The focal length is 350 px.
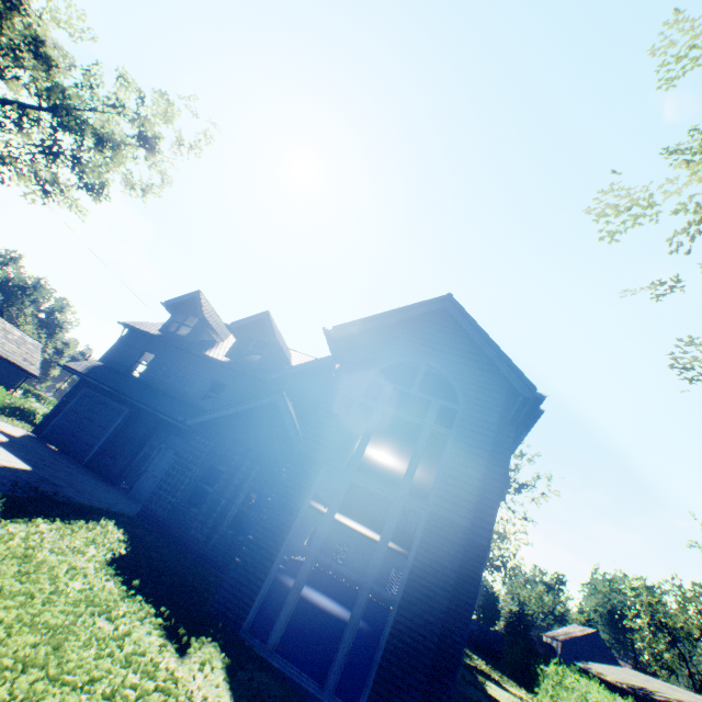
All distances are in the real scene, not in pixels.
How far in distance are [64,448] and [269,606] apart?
13.5 m

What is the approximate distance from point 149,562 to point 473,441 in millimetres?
7616

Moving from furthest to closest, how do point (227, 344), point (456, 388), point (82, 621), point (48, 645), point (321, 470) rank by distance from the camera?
1. point (227, 344)
2. point (456, 388)
3. point (321, 470)
4. point (82, 621)
5. point (48, 645)

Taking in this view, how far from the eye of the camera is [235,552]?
10.7 m

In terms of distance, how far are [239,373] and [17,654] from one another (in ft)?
44.9

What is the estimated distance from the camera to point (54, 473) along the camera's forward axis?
1148 cm

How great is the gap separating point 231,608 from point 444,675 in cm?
429

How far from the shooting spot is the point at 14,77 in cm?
1498

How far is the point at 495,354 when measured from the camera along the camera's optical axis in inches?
334

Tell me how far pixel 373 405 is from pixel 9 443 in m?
13.0

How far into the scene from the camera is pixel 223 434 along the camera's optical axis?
42.7 feet

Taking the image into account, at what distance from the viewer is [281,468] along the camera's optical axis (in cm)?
1197

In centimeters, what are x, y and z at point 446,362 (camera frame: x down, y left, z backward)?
(30, -250, -916)

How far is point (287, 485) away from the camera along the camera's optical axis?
26.3ft

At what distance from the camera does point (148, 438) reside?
1623 centimetres

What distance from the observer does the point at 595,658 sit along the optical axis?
62750 millimetres

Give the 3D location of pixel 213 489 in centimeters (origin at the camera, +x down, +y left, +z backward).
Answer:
(469, 466, -1188)

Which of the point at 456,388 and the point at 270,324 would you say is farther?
the point at 270,324

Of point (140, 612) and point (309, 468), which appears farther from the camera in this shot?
point (309, 468)

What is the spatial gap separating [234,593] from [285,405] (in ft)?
20.8

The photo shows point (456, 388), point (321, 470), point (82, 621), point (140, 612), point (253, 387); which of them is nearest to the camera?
point (82, 621)

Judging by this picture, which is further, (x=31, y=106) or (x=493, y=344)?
(x=31, y=106)

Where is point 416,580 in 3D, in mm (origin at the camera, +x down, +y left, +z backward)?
(4365, -1240, -6668)
